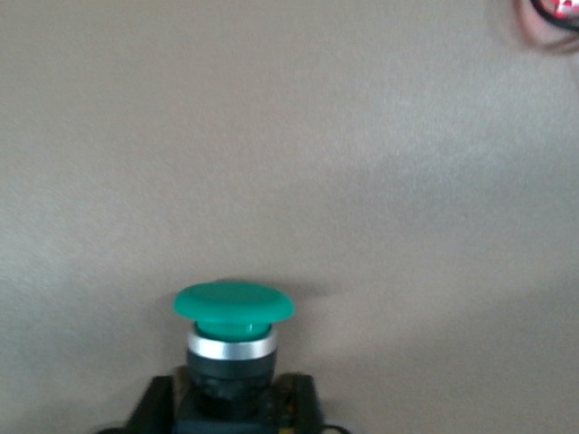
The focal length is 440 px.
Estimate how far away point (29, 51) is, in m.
0.160
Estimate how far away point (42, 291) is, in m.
0.162
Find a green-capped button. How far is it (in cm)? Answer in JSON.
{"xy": [232, 311], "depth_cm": 13.6}
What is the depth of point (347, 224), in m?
0.159
